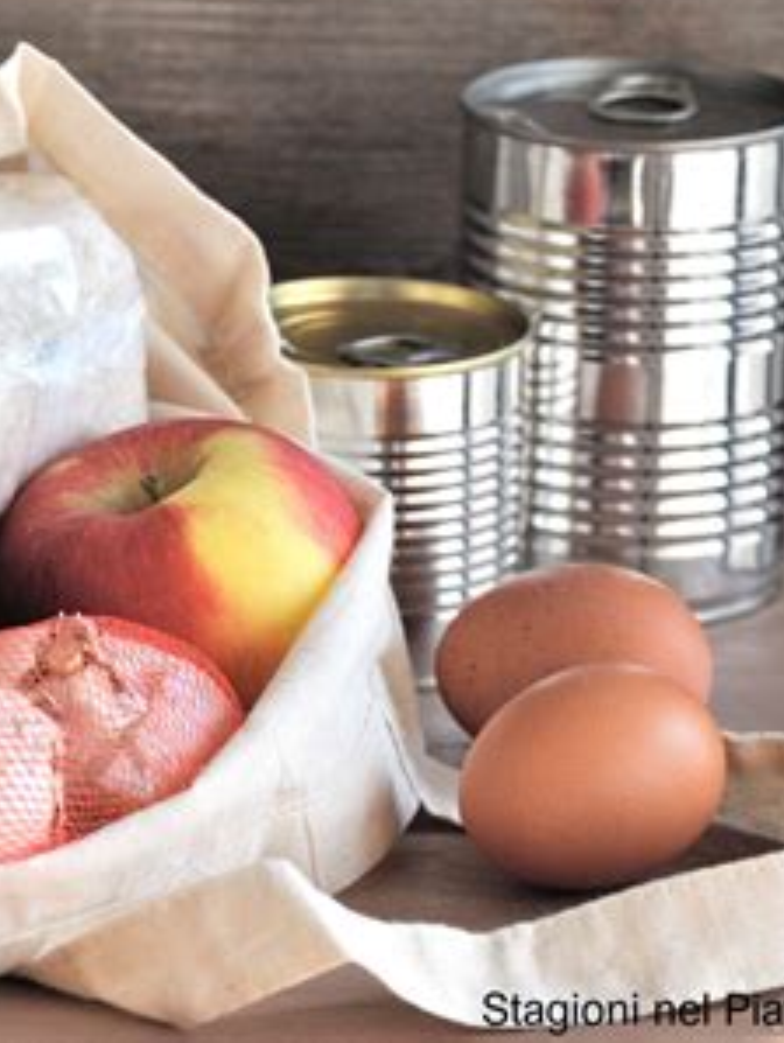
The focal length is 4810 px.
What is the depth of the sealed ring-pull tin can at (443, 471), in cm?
97.8
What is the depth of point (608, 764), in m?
0.842
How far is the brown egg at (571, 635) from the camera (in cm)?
89.6
